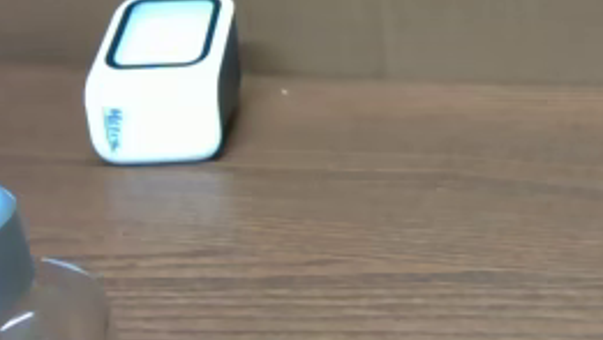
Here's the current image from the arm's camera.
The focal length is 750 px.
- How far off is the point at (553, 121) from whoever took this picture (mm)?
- ~541 millimeters
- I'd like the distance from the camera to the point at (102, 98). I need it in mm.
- ~543 millimeters
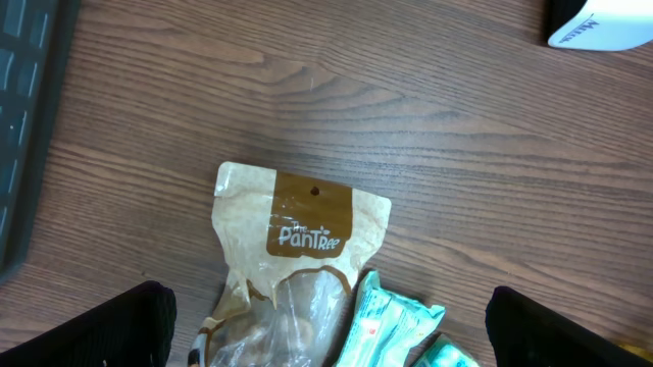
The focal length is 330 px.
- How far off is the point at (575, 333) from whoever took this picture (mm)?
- ~66 millimeters
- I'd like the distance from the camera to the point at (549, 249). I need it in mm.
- ~318 millimeters
